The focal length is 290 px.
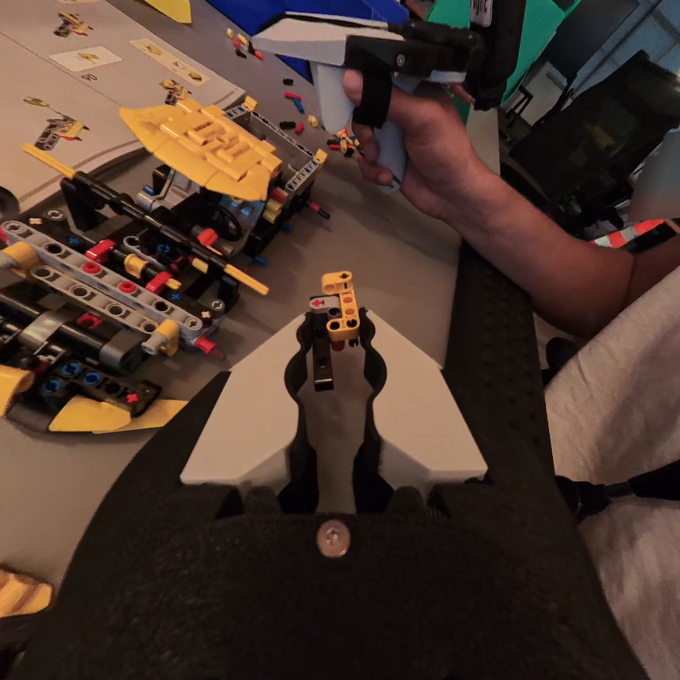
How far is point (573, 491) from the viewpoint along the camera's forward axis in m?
0.20

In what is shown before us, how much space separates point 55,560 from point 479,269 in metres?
0.37

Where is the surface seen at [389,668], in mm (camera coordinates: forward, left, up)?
(37, -6, -43)

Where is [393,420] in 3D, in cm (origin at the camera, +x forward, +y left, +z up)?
(7.7, -1.4, -2.2)

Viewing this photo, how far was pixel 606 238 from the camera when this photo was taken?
1793 mm

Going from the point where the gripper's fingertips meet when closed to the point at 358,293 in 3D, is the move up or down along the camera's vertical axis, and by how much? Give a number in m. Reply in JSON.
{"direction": "up", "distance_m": 0.024}

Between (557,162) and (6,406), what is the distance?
139.2 cm

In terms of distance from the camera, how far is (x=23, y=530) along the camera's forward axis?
0.10 m

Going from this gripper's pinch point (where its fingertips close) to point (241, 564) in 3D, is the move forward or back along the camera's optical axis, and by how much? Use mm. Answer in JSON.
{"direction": "back", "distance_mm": 106}

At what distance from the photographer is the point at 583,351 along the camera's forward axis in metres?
0.28

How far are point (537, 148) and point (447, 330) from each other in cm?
127.6

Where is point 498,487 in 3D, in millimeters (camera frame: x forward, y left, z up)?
(62, -34, -32)

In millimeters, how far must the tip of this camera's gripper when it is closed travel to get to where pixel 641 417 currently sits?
247

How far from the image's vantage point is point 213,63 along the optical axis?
0.31 m

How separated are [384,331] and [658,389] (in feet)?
0.81

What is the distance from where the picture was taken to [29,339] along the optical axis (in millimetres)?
105

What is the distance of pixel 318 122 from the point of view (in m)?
0.36

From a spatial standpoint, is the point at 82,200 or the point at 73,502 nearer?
the point at 73,502

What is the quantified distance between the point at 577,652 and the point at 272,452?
58 millimetres

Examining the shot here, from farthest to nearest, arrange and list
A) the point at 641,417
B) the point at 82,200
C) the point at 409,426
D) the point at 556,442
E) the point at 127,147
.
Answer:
the point at 556,442, the point at 641,417, the point at 127,147, the point at 82,200, the point at 409,426

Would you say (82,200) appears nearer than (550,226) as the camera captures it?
Yes

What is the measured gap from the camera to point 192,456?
6.7 cm

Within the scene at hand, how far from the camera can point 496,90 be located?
9.06 inches

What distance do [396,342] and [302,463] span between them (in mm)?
55

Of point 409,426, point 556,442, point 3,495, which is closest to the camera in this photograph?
point 409,426

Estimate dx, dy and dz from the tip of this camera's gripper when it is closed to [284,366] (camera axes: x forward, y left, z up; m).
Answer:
(-0.057, 0.018, -0.023)

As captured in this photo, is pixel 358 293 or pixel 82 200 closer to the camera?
pixel 82 200
